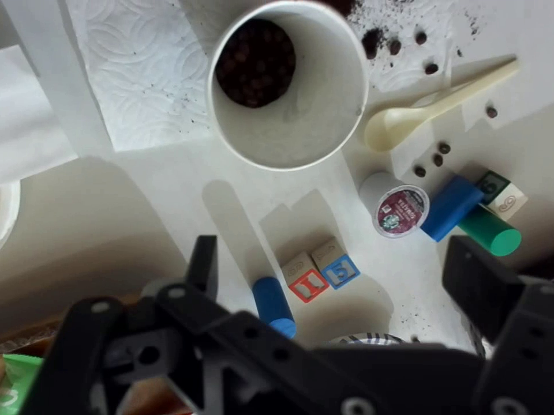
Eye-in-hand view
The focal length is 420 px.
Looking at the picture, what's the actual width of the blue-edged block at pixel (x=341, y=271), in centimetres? 3cm
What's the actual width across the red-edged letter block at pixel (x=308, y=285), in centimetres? 3cm
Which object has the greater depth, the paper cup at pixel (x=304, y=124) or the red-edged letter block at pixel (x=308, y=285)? The red-edged letter block
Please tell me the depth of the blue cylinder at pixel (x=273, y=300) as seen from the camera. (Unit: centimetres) 38cm
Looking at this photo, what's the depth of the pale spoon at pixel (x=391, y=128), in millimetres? 362mm
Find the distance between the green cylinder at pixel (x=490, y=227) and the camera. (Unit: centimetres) 37cm
